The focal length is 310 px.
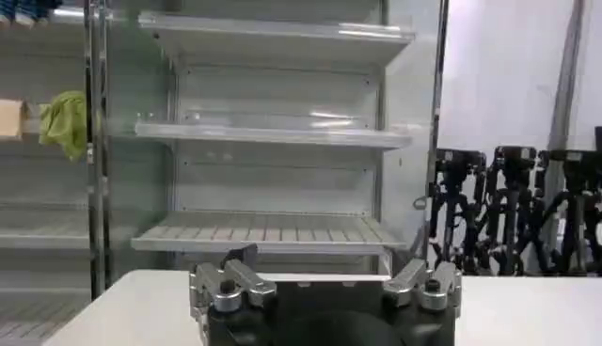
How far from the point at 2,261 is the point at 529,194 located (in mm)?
2223

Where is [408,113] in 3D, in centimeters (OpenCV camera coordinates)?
(37.0, -22.1, 107.4)

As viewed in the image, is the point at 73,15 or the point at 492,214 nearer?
the point at 73,15

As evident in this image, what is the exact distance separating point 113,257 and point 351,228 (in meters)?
0.822

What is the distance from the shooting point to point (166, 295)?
53.8 centimetres

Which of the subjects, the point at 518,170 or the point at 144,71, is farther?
the point at 518,170

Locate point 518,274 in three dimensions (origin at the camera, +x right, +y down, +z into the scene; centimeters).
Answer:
(82.5, 36.9, 117.1)

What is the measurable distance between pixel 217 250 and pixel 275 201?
16.55 inches

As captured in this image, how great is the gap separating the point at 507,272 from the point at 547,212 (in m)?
0.393

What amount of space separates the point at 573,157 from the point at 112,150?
1691mm

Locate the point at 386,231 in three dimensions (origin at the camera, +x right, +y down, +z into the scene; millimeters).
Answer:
(323, 210, 1191)

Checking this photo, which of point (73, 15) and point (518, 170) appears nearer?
point (73, 15)

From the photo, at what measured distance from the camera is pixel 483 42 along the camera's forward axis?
1.600m

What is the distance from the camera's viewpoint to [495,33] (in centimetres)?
160.0

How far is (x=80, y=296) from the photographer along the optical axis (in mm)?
1289

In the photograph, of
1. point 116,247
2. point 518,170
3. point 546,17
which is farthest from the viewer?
point 546,17

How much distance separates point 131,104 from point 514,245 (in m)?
1.582

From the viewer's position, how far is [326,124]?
54.42 inches

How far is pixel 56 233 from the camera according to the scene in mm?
982

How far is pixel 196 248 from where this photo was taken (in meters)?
1.009

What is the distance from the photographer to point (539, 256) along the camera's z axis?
130.3 centimetres

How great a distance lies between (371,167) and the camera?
1391 mm

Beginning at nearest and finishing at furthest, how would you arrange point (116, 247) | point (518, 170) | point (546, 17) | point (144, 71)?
point (116, 247) < point (144, 71) < point (518, 170) < point (546, 17)
